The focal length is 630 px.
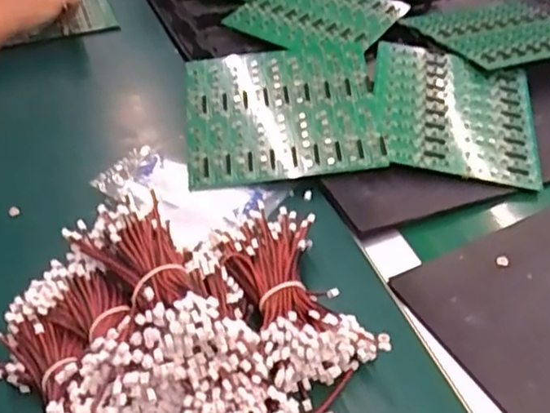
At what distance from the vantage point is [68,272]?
472mm

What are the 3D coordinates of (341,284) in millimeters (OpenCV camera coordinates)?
(55, 64, 520)

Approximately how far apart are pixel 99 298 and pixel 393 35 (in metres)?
0.51

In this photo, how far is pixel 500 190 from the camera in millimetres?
613

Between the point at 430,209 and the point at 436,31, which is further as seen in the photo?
the point at 436,31

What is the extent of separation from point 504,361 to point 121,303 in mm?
289

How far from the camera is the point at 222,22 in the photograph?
83.8 cm

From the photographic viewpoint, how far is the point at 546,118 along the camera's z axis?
2.292 feet

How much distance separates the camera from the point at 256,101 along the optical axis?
664mm

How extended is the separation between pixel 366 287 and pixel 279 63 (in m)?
0.29

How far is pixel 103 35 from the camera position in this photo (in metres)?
0.91

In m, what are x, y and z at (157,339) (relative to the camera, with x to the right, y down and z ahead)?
(-0.072, 0.082, 0.388)

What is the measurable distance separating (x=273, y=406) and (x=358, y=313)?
113 millimetres

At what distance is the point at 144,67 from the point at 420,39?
41.7 cm

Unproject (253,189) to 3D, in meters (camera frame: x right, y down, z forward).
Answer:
(-0.022, -0.016, 0.614)

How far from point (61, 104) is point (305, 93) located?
0.35m

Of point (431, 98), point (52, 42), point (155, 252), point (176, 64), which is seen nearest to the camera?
point (155, 252)

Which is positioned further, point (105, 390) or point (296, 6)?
point (296, 6)

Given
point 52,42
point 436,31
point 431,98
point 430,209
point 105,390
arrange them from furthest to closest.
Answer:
1. point 52,42
2. point 436,31
3. point 431,98
4. point 430,209
5. point 105,390

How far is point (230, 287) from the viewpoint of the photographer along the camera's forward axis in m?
0.49

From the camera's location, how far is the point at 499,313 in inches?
19.69

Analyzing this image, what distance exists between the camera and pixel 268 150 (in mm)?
628

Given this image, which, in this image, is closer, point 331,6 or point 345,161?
point 345,161
